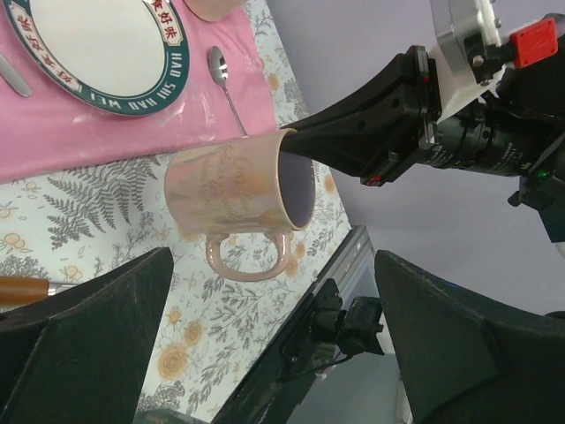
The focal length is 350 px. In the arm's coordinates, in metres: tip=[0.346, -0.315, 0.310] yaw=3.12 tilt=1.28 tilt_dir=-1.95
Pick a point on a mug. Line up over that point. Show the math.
Mug: at (231, 190)
Where the gripper would land: (46, 277)
Gap right in the picture ≈ 0.066 m
Gap up in the picture ≈ 0.066 m
Picture right, in the arm's axes = (cos(yaw), sin(yaw)) = (cos(3.12), sin(3.12)) = (-1.000, 0.022)
Picture up, in the arm's axes = (-sin(yaw), cos(yaw)) = (-0.022, -1.000)
Move = gap right × picture right + gap up × picture up = 0.066 × (-1.000, 0.022) + 0.066 × (-0.022, -1.000) = (-0.067, -0.065) m
New position = tip + move = (0.346, -0.315) + (-0.067, -0.065) = (0.279, -0.380) m
Distance to move = √((-0.067)² + (-0.065)²) = 0.093 m
Lined up to begin with (within 0.02 m)? 0.093 ≥ 0.02, so no
